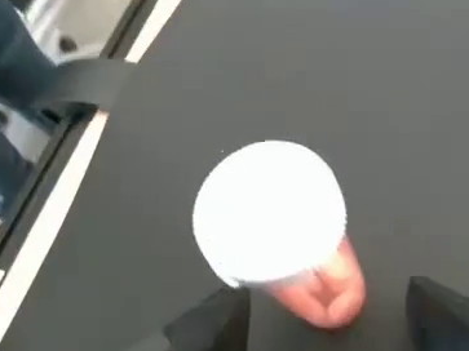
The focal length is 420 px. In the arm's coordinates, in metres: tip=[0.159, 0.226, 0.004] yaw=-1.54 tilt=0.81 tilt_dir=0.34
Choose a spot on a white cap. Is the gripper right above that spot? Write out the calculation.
White cap: pixel (269, 205)
Going straight down, the gripper lands at: (327, 291)
Gap right in the picture ~ -0.004 m
Gap up in the picture ~ 0.009 m
Picture right, in the arm's axes = (cos(yaw), sin(yaw)) = (cos(-1.54), sin(-1.54)) = (0.031, -1.000)
Picture up, in the arm's axes = (-sin(yaw), cos(yaw)) = (1.000, 0.031)
Move = gap right * picture right + gap up * picture up = -0.004 * (0.031, -1.000) + 0.009 * (1.000, 0.031) = (0.009, 0.004) m
New position = tip + move = (0.159, 0.226) + (0.009, 0.004) = (0.168, 0.230) m
Distance to move = sqrt(0.009**2 + 0.004**2) = 0.010 m
Lined up (within 0.02 m)? 0.010 < 0.02, so yes
